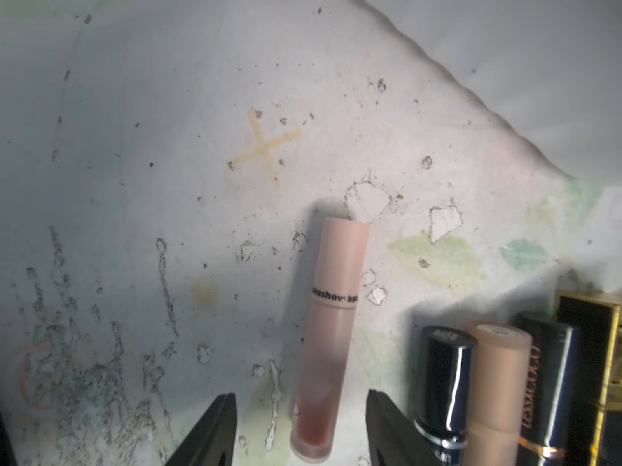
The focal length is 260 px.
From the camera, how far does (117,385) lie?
0.11 meters

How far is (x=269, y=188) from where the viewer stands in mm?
112

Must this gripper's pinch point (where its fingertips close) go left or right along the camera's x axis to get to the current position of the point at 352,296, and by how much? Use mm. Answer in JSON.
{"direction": "right", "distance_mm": 19}

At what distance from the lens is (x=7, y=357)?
0.11 metres

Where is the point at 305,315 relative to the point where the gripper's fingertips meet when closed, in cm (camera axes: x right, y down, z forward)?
(0.1, -2.1, 2.3)

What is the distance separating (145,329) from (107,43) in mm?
112

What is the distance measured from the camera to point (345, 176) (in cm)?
11.4

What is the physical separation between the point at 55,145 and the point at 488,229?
0.19m

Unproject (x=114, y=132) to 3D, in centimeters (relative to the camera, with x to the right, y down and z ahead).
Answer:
(-8.2, -3.9, 10.8)

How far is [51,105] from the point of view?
10.6 cm

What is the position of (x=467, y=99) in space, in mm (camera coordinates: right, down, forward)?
(65, -51, 115)

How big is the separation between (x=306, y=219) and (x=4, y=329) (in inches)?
5.53

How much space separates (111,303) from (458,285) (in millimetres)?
154

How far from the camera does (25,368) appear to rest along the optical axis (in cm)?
10.8

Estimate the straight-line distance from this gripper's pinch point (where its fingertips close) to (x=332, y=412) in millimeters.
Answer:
21

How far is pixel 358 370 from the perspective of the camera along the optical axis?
0.383 feet

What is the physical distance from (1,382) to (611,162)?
0.28 m

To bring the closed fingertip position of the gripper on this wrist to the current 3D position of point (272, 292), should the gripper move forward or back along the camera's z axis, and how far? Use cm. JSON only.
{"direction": "forward", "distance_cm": 2.2}

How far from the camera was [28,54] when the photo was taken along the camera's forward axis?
105 millimetres

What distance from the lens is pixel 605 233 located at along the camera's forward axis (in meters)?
0.12

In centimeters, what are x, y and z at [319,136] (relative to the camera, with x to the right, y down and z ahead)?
(0.3, -3.7, 11.2)

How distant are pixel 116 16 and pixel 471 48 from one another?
0.469ft
